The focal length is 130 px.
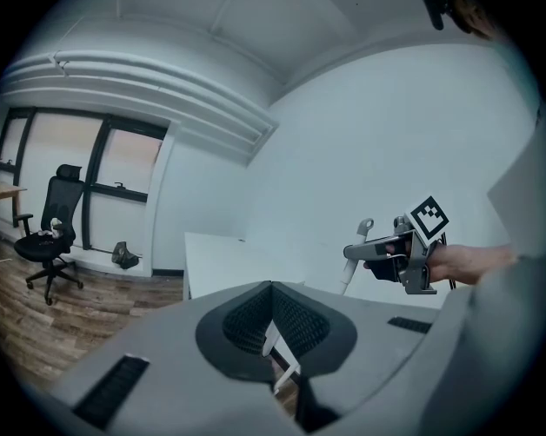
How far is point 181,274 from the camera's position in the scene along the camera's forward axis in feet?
4.674

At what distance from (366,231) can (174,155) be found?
67.63 inches

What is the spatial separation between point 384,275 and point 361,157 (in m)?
0.641

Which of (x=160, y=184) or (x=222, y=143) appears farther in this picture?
(x=222, y=143)

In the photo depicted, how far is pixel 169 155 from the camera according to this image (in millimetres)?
1126

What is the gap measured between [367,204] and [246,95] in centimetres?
189.0

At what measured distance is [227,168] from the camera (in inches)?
60.64

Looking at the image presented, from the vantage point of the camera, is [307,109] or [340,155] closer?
[340,155]

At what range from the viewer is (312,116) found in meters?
0.912

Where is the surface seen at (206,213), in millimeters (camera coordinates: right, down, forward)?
(-810, -58, 1502)

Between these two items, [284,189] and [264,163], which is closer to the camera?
[284,189]

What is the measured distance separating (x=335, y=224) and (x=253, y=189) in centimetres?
100.3

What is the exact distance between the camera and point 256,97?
1.405 metres

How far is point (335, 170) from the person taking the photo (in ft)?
2.340

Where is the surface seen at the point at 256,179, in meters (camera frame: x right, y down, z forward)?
(-0.178, -0.429, 1.414)

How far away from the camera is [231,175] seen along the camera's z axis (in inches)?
62.56

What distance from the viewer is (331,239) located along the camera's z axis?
26.40 inches

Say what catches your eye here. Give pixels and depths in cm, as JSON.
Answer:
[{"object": "broom handle", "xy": [350, 267], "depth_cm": 21.8}]
